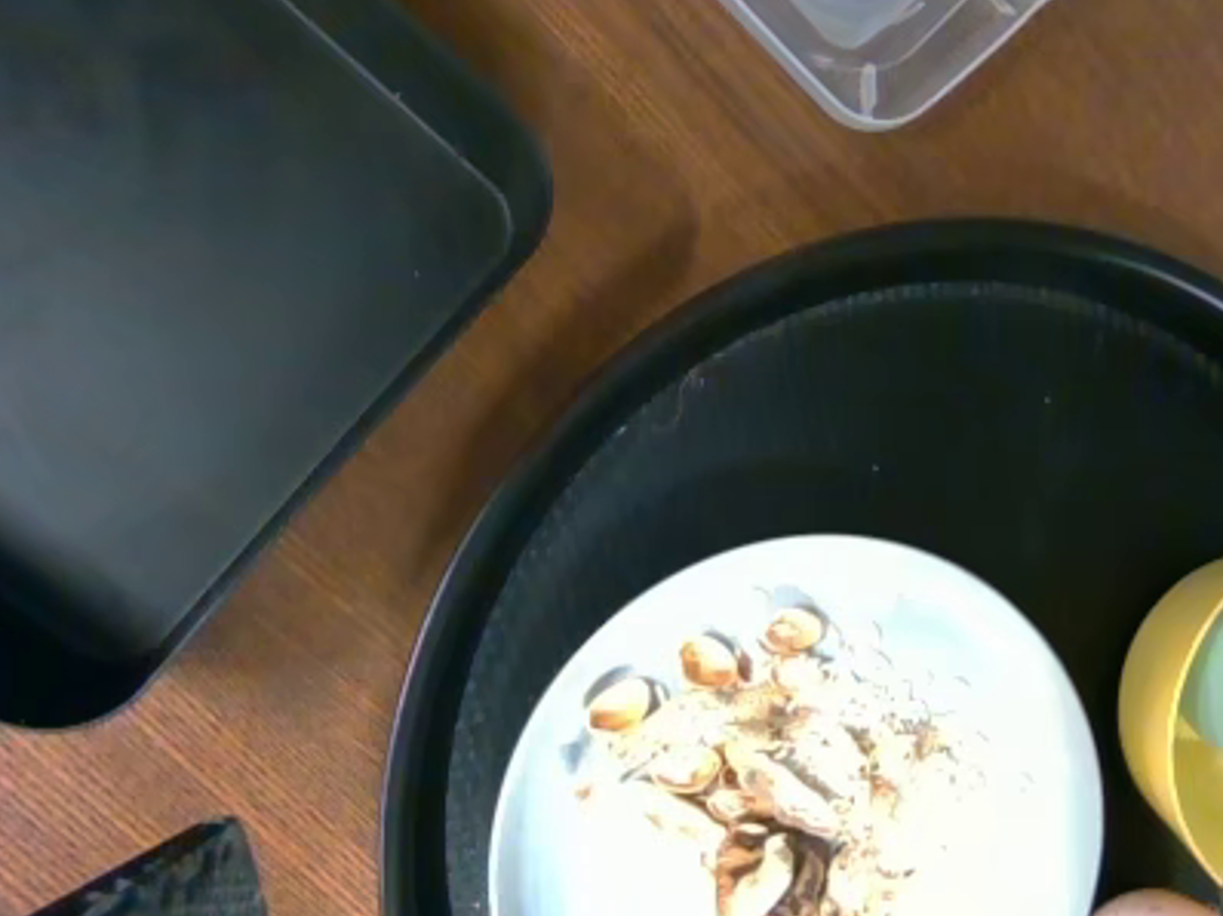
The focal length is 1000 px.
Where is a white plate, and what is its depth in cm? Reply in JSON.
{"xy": [603, 914], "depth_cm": 29.6}
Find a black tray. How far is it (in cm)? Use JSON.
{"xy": [990, 391], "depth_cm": 31.8}
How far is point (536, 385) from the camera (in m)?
0.29
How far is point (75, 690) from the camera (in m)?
0.25
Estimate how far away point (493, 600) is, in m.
0.28
